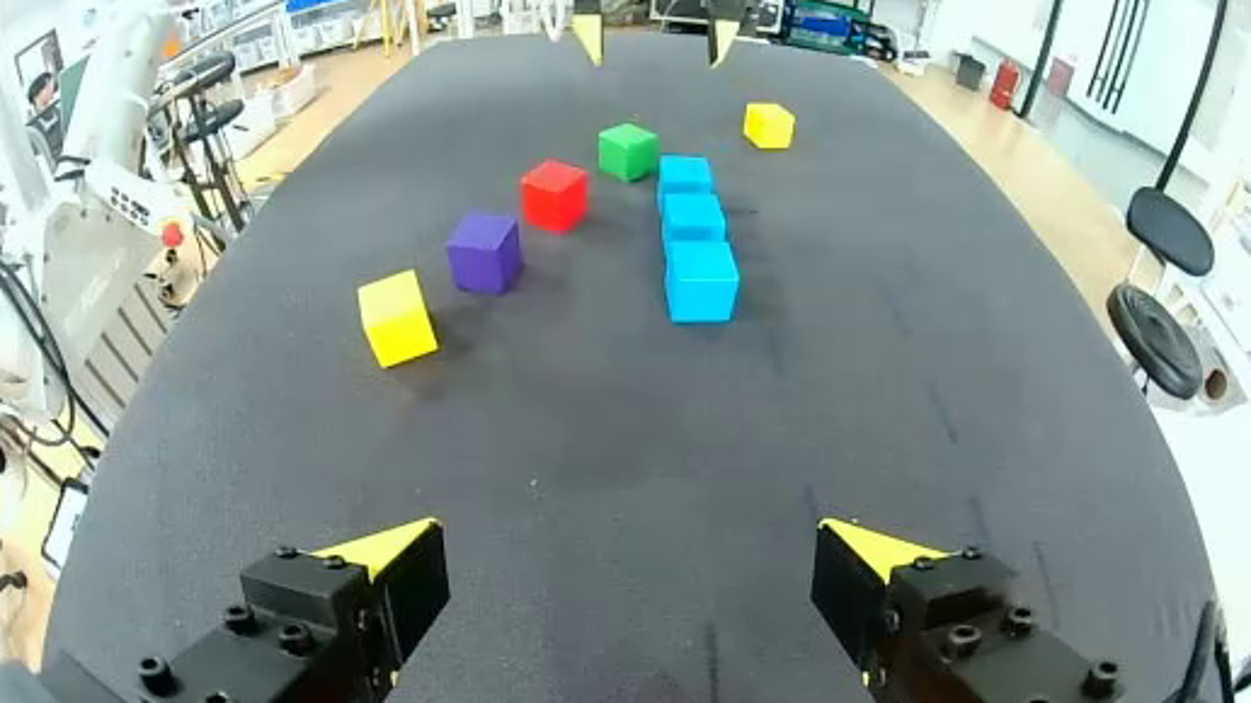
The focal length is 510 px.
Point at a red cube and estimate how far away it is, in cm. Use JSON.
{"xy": [553, 190], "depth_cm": 28.2}
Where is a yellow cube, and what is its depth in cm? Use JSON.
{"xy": [393, 306], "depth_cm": 21.2}
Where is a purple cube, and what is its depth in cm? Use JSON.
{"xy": [483, 243], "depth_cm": 24.4}
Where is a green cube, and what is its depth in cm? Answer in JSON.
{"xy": [629, 149], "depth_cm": 32.9}
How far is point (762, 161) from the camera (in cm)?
38.4
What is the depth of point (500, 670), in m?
0.14
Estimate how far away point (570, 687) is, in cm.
14.2
